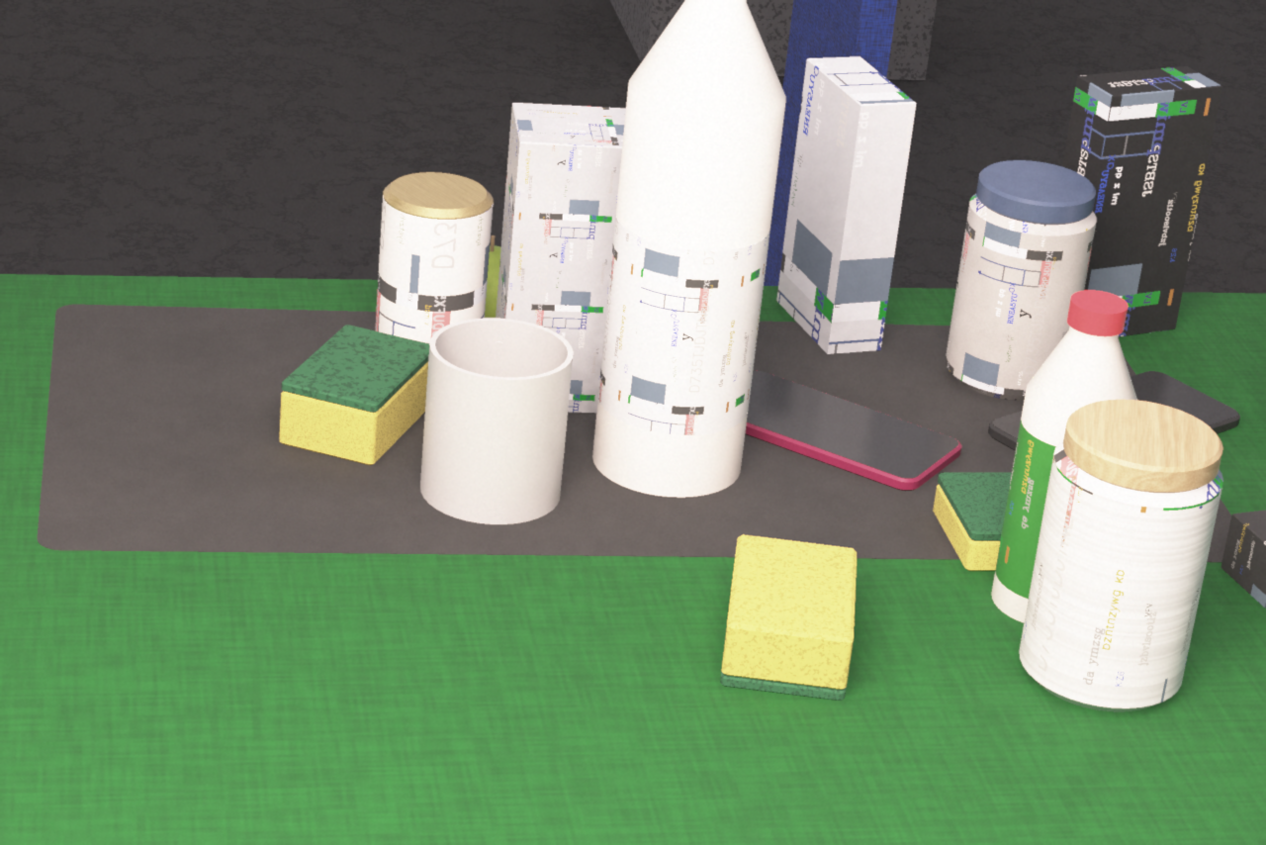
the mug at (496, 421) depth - 1.58 metres.
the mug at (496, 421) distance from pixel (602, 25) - 3.12 metres.
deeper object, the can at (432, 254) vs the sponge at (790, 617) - The can.
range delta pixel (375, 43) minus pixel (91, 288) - 2.61 metres.
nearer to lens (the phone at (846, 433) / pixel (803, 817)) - Pixel (803, 817).
